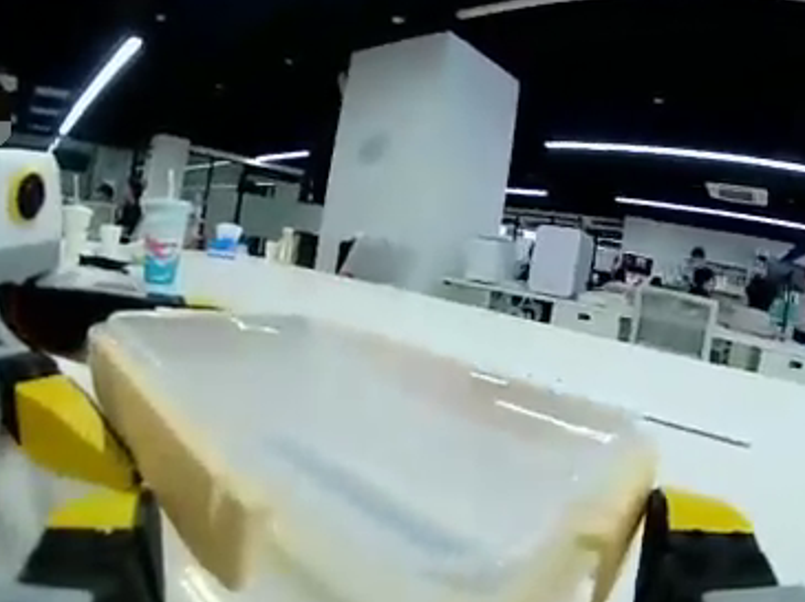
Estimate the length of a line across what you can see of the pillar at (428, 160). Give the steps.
Actual size: about 143.3 cm
Endpoints: (334, 146), (508, 172)
Size in pixels = sqrt((508 - 334)^2 + (172 - 146)^2) = 176 px
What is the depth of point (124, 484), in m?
0.10
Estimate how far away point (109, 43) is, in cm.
352.6
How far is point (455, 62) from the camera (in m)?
3.10
